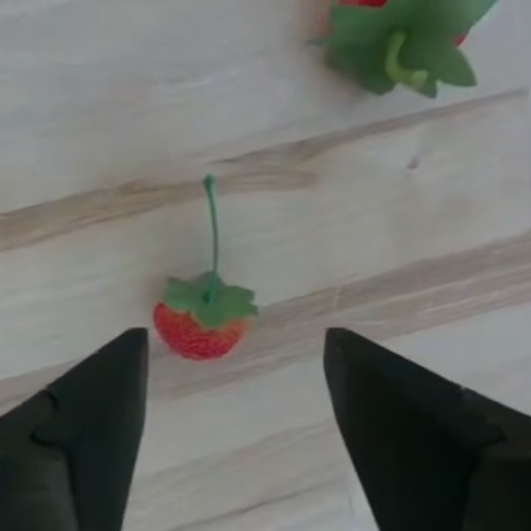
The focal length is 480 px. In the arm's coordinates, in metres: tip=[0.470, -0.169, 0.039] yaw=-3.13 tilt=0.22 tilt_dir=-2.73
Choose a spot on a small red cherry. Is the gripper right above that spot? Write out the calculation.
Small red cherry: pixel (199, 325)
Going straight down, the gripper lands at: (217, 317)
Gap right in the picture ≈ -0.005 m
Gap up in the picture ≈ -0.002 m
Picture right, in the arm's axes = (cos(yaw), sin(yaw)) = (cos(-3.13), sin(-3.13)) = (-1.000, -0.012)
Picture up, in the arm's axes = (-sin(yaw), cos(yaw)) = (0.012, -1.000)
Move = gap right · picture right + gap up · picture up = -0.005 · (-1.000, -0.012) + (-0.002) · (0.012, -1.000) = (0.005, 0.002) m
Target = tip + move = (0.470, -0.169) + (0.005, 0.002) = (0.475, -0.167) m
Distance to move = √(0.005² + 0.002²) = 0.005 m
Lined up (within 0.02 m)? 0.005 < 0.02, so yes
